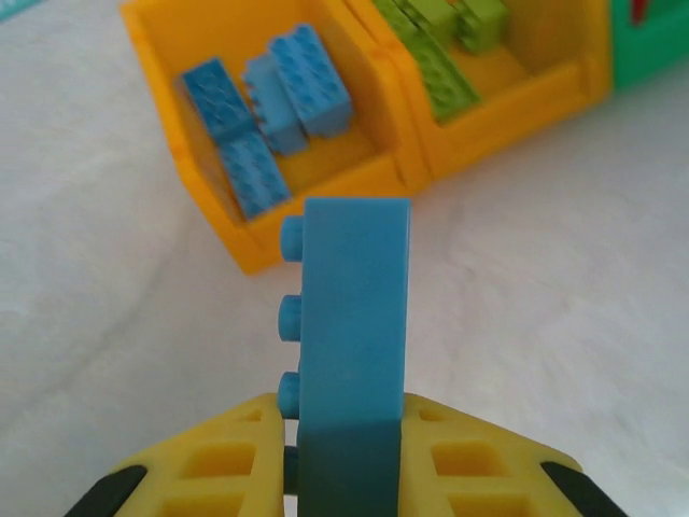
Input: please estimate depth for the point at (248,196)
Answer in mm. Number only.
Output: 262
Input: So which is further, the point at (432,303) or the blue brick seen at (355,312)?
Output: point at (432,303)
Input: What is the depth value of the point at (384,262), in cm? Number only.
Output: 7.5
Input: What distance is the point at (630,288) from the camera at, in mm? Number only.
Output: 237
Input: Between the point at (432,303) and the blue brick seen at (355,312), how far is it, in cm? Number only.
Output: 18.2
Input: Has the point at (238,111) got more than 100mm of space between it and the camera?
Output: yes
